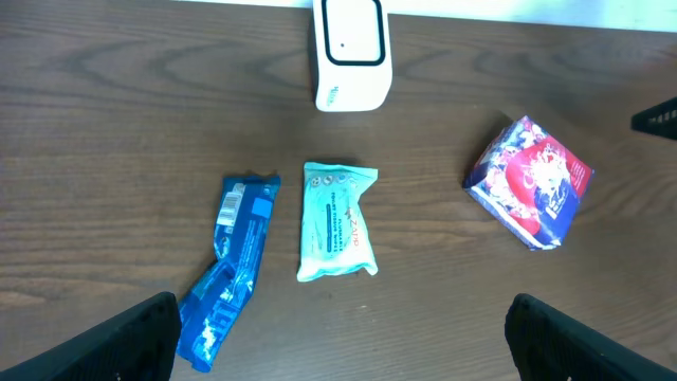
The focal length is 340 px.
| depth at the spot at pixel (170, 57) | 0.407 metres. |
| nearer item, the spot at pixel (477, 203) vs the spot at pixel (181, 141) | The spot at pixel (181, 141). |
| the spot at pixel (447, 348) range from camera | 0.375 metres. |
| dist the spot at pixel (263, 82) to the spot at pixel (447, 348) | 0.379 metres. |
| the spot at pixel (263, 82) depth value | 0.427 metres. |
